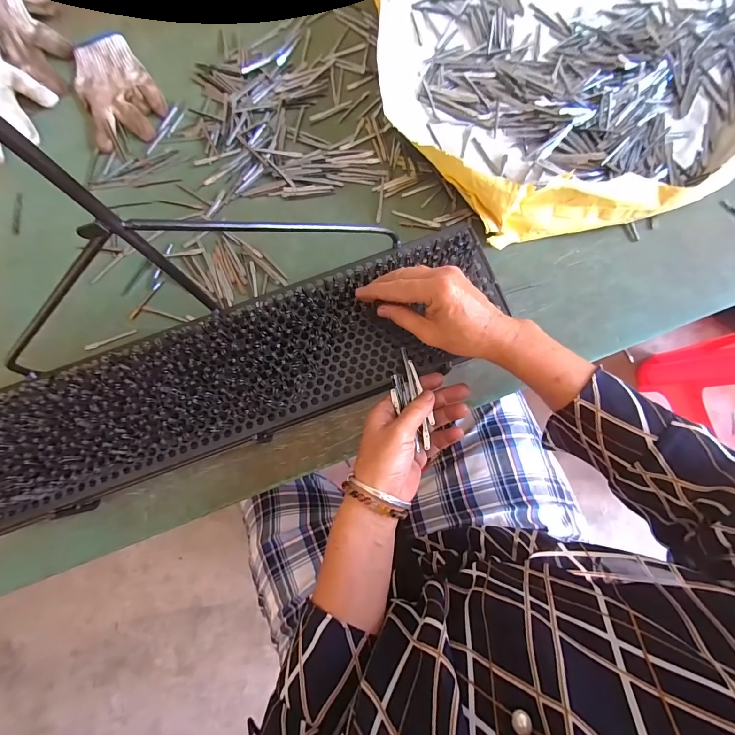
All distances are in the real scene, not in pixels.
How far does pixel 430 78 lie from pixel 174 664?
1429 mm

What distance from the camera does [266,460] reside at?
427mm

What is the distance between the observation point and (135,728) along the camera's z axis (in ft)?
3.17

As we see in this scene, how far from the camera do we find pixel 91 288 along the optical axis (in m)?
0.48

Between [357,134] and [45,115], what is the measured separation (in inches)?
18.40

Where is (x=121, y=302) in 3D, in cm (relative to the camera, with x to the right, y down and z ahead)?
(-33.4, -8.9, 48.8)

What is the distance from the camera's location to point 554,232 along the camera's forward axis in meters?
0.47

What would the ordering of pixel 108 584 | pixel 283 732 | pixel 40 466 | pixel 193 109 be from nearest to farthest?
1. pixel 283 732
2. pixel 40 466
3. pixel 193 109
4. pixel 108 584

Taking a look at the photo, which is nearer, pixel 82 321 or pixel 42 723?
pixel 82 321

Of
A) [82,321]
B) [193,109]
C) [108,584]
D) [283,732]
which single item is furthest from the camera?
[108,584]

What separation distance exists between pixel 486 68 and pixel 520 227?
0.27m

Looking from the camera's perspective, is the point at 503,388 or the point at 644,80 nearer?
the point at 503,388

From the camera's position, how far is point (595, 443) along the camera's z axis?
11.91 inches

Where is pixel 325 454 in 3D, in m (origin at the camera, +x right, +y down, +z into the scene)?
(-0.050, 0.103, 0.425)

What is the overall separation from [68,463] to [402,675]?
35.5cm

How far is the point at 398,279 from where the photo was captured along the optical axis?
31.8 centimetres

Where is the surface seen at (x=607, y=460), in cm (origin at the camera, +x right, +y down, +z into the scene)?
(20.1, 7.8, 30.1)

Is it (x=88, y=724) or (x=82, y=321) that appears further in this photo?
(x=88, y=724)

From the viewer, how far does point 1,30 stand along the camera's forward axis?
1.774 feet

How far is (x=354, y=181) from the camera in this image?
1.637 ft

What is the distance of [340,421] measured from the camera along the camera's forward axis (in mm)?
439

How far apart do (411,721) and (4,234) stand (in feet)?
2.38

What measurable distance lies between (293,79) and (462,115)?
0.26 m
